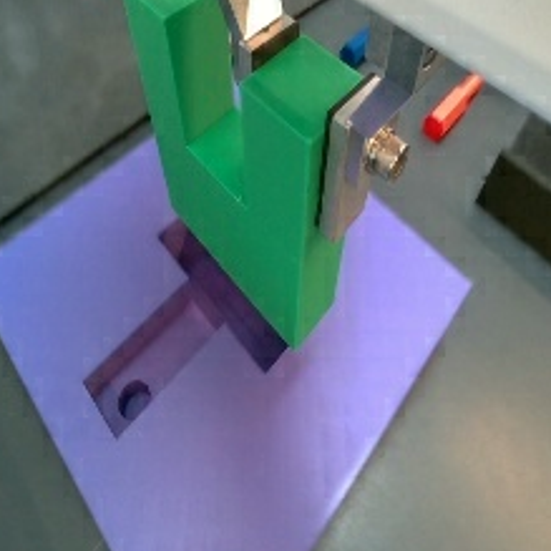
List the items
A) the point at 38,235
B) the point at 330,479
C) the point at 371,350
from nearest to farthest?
the point at 330,479, the point at 371,350, the point at 38,235

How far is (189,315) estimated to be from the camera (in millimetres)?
264

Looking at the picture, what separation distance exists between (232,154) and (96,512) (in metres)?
0.144

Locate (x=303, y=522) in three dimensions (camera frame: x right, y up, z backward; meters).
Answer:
(0.014, -0.090, -0.194)

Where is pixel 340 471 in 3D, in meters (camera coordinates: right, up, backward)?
(0.034, -0.076, -0.205)

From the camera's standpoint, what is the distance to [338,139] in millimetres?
116

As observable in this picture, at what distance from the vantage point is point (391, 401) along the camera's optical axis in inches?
8.75

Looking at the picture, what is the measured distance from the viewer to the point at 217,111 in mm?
187

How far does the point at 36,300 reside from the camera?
9.35 inches

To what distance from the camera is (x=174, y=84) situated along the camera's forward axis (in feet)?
0.533

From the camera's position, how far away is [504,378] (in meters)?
0.291

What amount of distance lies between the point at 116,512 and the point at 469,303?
274 mm

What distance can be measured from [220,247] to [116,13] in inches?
10.23

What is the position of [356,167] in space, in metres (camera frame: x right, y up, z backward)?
(0.024, 0.024, -0.116)

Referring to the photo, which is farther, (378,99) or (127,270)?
(127,270)

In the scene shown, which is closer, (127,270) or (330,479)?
(330,479)

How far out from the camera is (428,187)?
1.219 feet

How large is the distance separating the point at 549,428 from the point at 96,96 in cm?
41.9

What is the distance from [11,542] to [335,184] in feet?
0.800

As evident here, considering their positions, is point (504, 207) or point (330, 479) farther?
point (504, 207)

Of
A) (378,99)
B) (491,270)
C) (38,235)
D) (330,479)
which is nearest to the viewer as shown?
(378,99)

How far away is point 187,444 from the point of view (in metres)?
0.207

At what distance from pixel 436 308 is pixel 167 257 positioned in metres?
0.174
